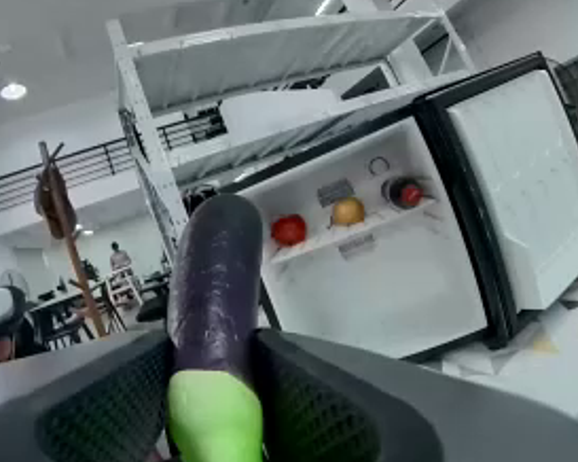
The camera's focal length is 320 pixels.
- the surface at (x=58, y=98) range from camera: 4529 millimetres
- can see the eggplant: Yes
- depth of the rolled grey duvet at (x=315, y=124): Not in this picture
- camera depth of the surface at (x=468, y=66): 1747 millimetres
